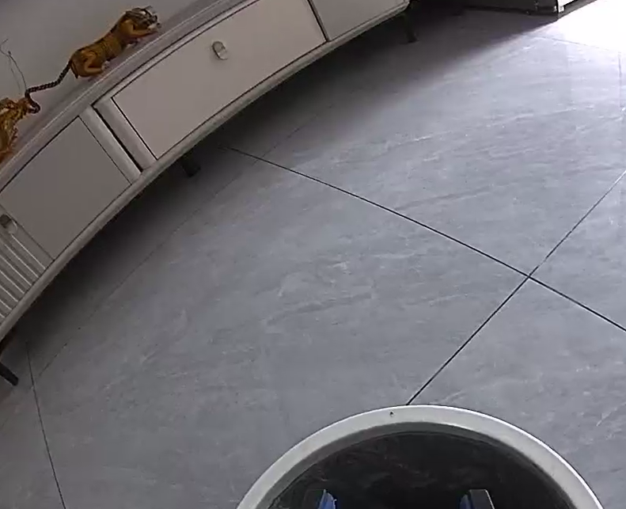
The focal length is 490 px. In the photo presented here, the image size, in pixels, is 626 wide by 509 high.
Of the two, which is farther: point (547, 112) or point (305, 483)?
point (547, 112)

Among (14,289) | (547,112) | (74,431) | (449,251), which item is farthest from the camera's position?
(14,289)

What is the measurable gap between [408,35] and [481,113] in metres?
0.61

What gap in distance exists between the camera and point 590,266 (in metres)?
0.61

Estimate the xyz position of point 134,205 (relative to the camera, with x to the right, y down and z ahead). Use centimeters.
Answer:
(-54.2, -17.1, 141.8)

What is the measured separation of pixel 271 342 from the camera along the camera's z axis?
0.76 metres

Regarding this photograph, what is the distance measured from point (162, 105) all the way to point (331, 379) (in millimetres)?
828

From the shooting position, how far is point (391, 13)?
4.439 feet

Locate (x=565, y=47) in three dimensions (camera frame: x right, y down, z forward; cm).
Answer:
(63.5, -60.9, 112.2)

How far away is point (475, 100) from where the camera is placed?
41.24 inches

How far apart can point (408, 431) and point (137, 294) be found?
2.945ft

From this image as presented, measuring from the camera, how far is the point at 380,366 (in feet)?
2.09

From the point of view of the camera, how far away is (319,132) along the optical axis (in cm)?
120.7

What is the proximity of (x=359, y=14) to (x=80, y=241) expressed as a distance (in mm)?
958

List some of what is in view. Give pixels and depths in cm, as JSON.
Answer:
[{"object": "floor", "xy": [484, 211], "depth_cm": 77.0}]

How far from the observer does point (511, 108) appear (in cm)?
97.6

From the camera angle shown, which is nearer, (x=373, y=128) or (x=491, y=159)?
(x=491, y=159)

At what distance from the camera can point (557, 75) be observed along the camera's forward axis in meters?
1.02
